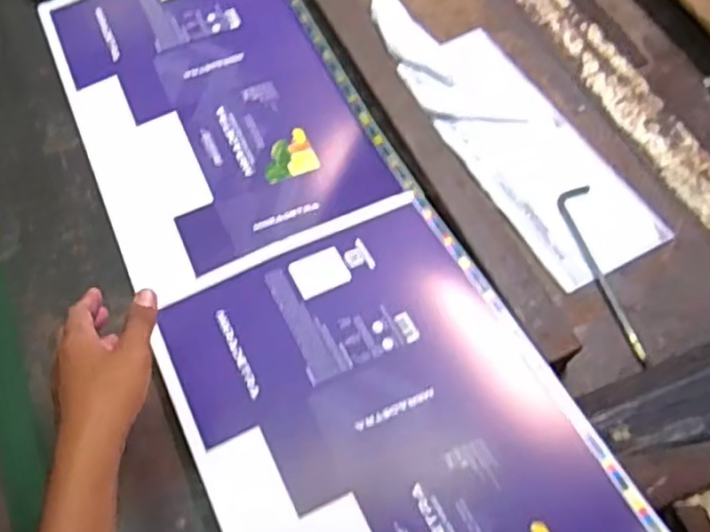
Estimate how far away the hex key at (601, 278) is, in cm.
62.6
